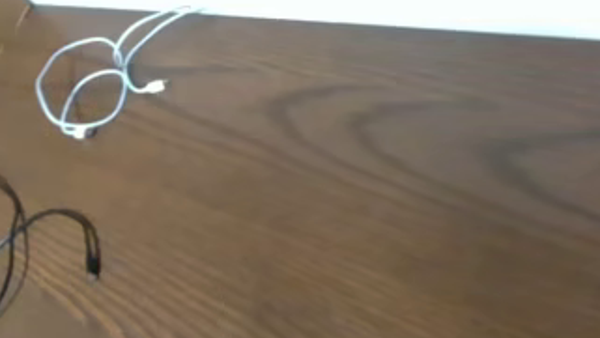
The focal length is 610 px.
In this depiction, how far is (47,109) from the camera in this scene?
0.711m

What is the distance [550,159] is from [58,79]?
569 millimetres

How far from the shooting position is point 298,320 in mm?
438

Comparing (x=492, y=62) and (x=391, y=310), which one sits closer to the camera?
(x=391, y=310)

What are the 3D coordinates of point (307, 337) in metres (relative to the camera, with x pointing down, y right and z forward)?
(0.120, 0.005, 0.427)

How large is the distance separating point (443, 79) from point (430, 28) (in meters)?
0.057

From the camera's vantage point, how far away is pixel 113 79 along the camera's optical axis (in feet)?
2.266

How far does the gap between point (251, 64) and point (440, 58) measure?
0.599ft

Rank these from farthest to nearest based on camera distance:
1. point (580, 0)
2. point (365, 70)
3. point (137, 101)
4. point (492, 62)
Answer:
point (137, 101), point (365, 70), point (492, 62), point (580, 0)

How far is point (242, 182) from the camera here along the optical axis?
53.0 cm

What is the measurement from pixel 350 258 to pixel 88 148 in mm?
341

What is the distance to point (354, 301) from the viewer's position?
42.9 centimetres

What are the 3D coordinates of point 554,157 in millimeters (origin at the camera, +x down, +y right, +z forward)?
(-6, 166, 433)

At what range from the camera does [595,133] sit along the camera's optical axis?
0.431 metres

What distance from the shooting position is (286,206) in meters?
0.497

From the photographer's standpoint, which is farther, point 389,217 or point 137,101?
point 137,101

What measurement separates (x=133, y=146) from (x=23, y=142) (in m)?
0.184

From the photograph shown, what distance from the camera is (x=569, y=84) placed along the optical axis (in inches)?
18.05

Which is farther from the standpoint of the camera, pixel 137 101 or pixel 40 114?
pixel 40 114

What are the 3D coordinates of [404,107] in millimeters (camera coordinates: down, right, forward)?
(-47, 80, 504)

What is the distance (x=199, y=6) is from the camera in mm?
677

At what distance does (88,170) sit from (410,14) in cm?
34.9

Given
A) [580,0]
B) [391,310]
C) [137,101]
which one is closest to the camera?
[391,310]
